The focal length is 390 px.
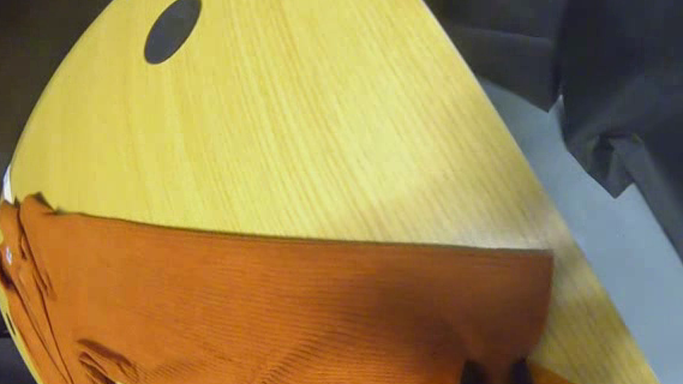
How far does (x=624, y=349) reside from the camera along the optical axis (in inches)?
4.24

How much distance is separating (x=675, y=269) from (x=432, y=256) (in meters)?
0.920

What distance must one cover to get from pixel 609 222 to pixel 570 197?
0.126 m

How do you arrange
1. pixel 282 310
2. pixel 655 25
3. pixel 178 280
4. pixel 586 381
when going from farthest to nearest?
pixel 655 25
pixel 178 280
pixel 282 310
pixel 586 381

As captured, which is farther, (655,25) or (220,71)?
(655,25)

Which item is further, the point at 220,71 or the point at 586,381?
the point at 220,71

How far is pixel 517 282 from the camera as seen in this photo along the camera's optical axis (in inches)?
4.95

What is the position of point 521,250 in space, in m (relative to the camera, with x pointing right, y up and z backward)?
(0.065, -0.025, -0.129)

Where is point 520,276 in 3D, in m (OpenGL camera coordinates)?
(0.063, -0.036, -0.126)

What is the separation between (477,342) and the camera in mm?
127

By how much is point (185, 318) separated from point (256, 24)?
0.590 feet

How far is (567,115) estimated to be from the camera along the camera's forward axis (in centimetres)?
72.3

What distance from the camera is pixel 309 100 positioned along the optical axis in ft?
0.570

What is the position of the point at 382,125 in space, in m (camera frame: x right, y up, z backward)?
(0.016, 0.031, -0.156)

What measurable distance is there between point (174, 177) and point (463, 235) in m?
0.165

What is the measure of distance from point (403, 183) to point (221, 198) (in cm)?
9.7

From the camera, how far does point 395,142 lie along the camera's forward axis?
153 millimetres

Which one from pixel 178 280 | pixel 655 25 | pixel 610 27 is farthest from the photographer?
pixel 610 27

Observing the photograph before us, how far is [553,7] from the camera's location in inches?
20.06

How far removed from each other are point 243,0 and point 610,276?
3.249ft

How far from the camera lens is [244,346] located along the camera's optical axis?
171 millimetres

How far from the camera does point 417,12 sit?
0.513 ft

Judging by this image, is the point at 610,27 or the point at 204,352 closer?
the point at 204,352
